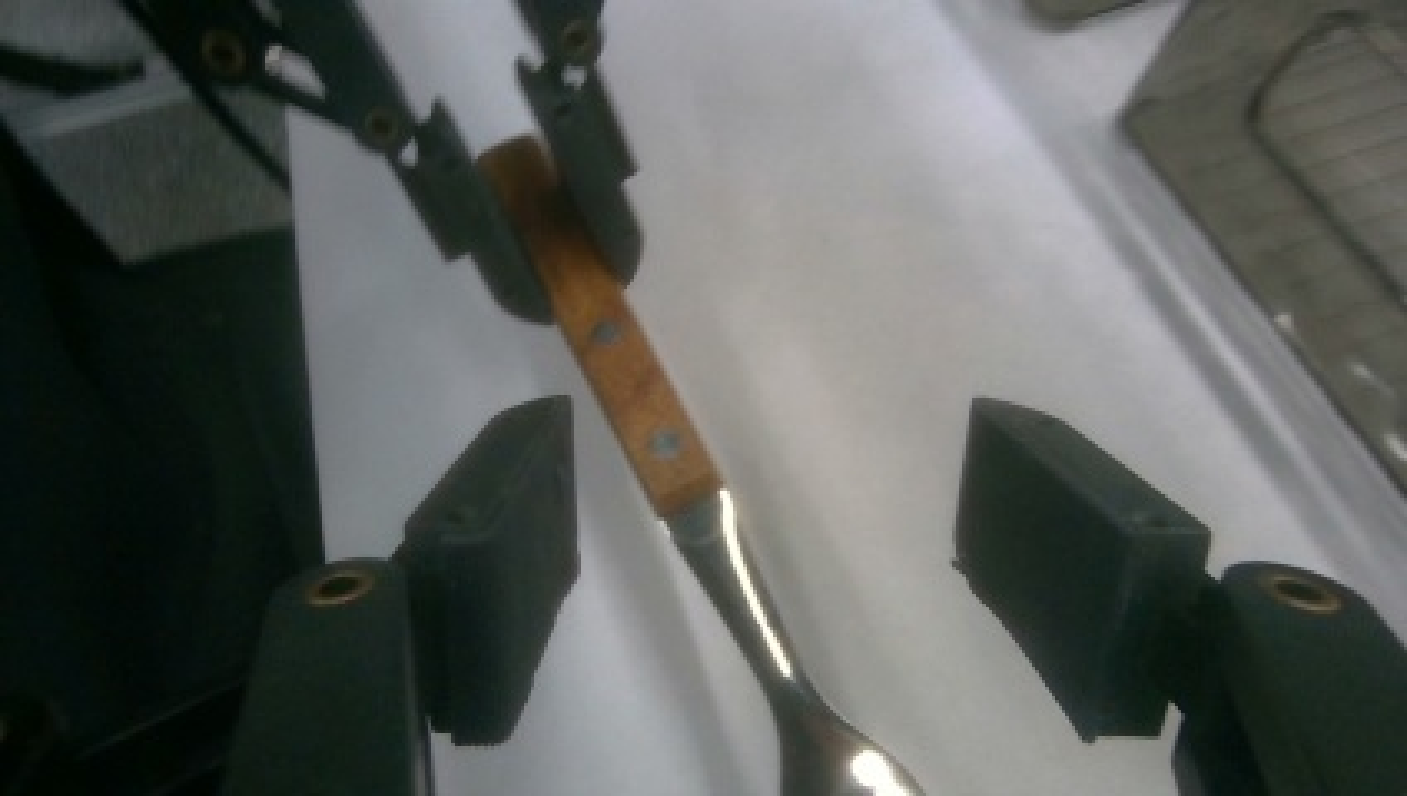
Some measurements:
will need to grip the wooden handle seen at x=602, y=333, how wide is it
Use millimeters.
About 13 mm.

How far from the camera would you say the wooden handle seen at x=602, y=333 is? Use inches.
About 5.5 in.

